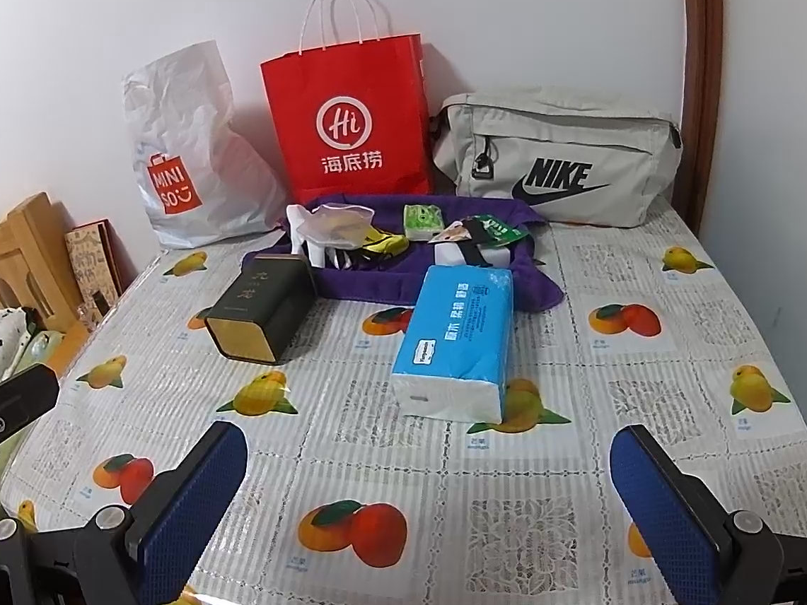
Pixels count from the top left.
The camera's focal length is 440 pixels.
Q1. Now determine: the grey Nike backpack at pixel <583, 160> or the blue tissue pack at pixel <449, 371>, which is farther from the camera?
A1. grey Nike backpack

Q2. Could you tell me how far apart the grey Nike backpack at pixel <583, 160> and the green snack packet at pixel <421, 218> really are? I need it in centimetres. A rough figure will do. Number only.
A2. 24

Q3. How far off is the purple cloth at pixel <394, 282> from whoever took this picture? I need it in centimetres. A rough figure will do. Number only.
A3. 49

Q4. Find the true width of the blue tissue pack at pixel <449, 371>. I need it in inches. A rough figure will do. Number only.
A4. 4

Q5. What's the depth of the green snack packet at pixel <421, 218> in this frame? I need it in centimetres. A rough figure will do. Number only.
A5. 59

